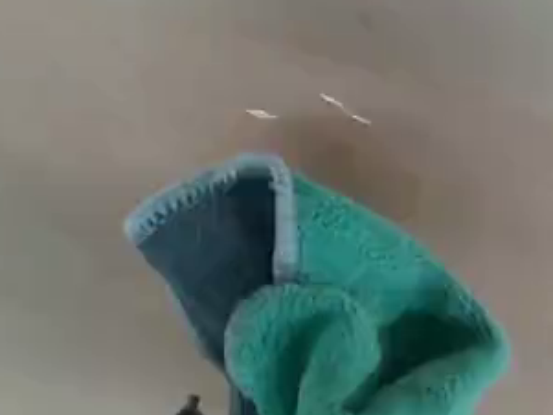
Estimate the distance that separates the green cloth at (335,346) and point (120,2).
About 8.4 inches.
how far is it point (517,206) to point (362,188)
I'd say 2.8 inches.
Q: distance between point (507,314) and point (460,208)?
Roughly 2.6 inches in a straight line.
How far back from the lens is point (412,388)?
The depth is 5.3 inches.
